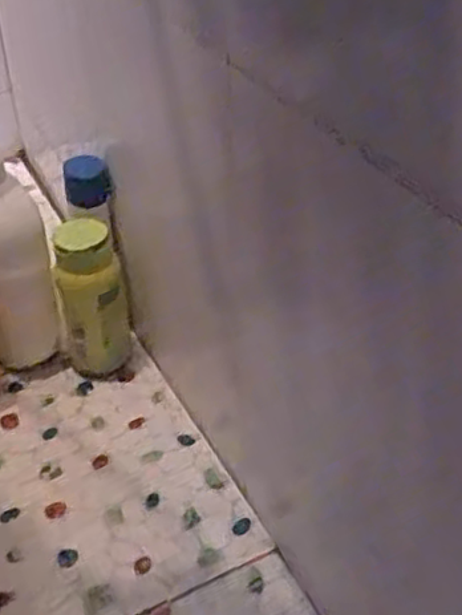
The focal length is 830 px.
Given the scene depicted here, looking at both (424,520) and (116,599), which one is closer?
(424,520)

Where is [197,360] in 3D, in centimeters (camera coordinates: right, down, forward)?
(-2.8, 4.4, 70.0)

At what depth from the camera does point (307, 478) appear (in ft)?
1.82

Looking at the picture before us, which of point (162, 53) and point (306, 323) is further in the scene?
point (162, 53)

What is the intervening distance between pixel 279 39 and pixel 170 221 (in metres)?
0.25

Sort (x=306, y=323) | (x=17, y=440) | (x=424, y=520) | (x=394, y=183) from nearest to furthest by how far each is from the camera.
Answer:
(x=394, y=183) → (x=424, y=520) → (x=306, y=323) → (x=17, y=440)

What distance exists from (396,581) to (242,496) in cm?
21.5

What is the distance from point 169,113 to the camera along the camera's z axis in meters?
0.58

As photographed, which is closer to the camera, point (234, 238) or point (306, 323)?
point (306, 323)

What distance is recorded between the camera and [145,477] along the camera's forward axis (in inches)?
28.02

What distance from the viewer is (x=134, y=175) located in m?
0.68

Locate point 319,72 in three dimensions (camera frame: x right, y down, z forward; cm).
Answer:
(4.2, -11.1, 39.1)

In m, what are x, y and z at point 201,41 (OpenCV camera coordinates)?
(-0.018, -0.160, 0.496)

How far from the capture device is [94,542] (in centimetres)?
66.5

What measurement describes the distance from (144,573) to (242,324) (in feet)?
0.71

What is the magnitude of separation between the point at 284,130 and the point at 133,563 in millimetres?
374

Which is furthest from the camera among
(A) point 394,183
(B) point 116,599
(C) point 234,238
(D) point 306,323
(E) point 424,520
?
(B) point 116,599

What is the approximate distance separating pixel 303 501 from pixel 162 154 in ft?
0.88

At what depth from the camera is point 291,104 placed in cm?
42.5

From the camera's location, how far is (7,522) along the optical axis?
26.62 inches

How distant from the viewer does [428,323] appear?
1.204ft

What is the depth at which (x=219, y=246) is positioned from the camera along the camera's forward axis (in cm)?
56.4

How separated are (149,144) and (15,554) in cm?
33.5
